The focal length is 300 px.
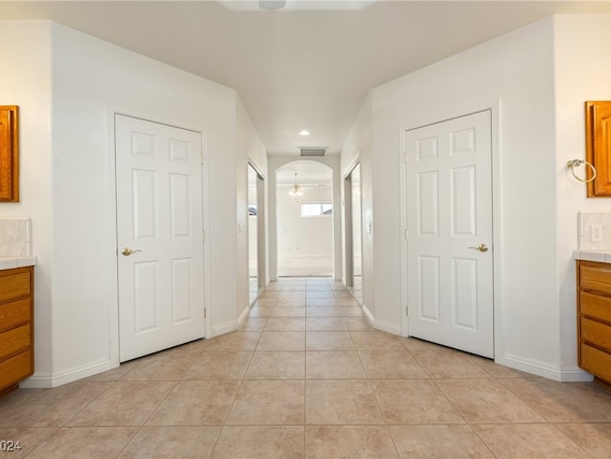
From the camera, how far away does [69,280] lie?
2.25 m

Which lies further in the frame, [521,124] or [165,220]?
[165,220]

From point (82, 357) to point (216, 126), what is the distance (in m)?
2.35

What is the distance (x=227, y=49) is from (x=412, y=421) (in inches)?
119

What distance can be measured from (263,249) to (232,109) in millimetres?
3005

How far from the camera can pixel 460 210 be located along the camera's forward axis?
2672 mm

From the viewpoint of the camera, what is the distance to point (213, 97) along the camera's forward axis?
10.3ft

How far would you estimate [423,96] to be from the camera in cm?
289

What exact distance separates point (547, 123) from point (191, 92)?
302 cm

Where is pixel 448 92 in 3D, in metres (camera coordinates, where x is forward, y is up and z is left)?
(2.73, 1.22, -1.28)

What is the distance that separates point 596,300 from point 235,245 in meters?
2.98

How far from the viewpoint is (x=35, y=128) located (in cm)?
217

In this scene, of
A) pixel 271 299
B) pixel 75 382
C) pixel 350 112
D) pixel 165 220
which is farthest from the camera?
pixel 271 299

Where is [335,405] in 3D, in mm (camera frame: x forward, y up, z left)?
(1914, -1107, -187)

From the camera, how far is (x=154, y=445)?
158 cm

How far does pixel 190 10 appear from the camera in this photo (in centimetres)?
210

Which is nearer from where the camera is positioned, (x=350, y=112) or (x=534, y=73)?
(x=534, y=73)

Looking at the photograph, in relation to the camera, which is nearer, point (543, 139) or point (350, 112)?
point (543, 139)

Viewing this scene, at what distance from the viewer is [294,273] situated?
7.41 meters

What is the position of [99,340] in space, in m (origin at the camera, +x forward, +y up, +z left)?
(2.39, -0.87, 1.63)

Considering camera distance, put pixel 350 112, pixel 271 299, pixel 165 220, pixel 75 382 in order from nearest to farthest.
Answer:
1. pixel 75 382
2. pixel 165 220
3. pixel 350 112
4. pixel 271 299

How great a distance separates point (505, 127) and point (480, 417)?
2086mm

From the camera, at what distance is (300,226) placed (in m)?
10.5
